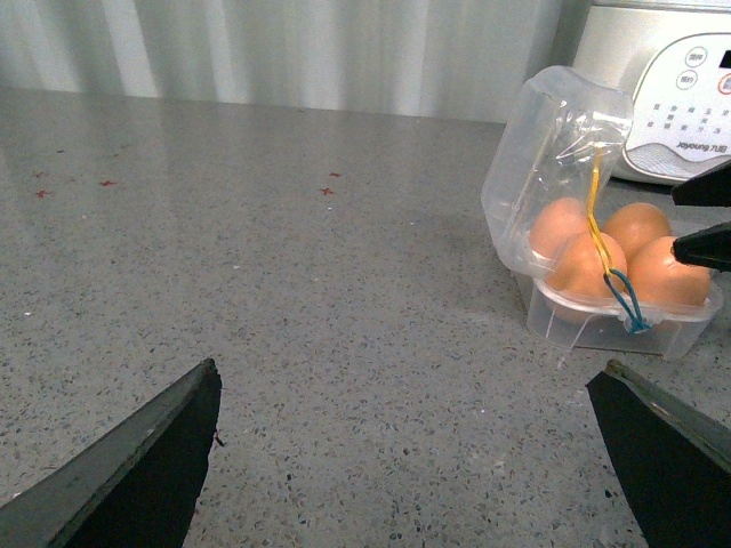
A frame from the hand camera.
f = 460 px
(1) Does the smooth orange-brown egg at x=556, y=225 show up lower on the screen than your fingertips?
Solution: no
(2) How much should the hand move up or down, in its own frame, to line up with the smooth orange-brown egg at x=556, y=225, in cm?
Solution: 2.1 down
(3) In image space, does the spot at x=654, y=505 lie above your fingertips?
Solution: no
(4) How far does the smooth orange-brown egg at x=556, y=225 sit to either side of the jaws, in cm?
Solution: 8.8 to the right
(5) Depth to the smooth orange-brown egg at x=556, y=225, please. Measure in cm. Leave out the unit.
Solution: 22.8
